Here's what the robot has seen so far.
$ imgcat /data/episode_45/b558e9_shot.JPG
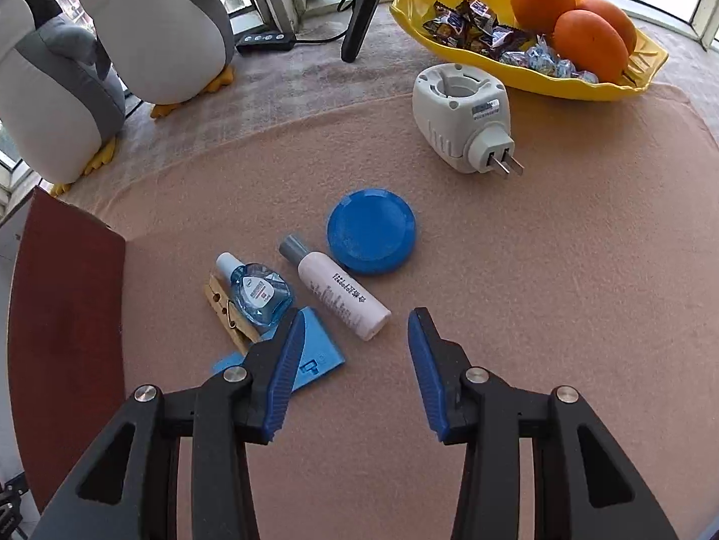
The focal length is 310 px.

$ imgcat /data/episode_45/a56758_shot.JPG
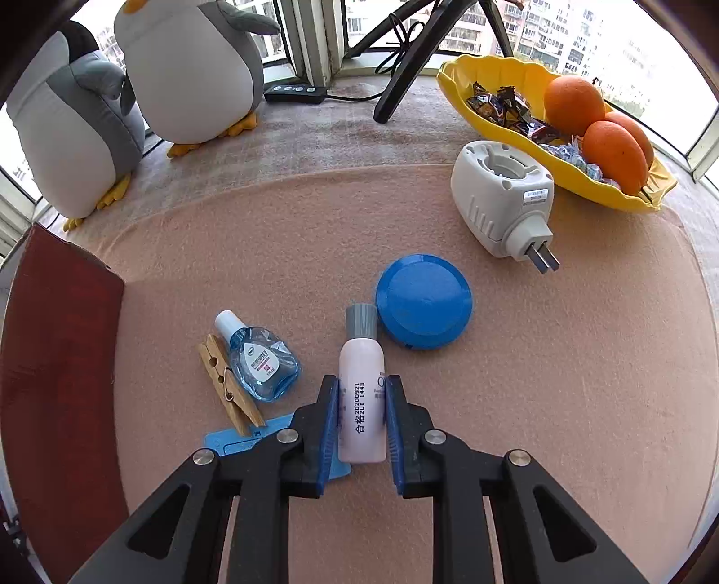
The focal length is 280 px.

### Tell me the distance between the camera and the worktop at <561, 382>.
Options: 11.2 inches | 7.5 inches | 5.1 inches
5.1 inches

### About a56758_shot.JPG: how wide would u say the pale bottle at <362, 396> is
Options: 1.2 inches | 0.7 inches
0.7 inches

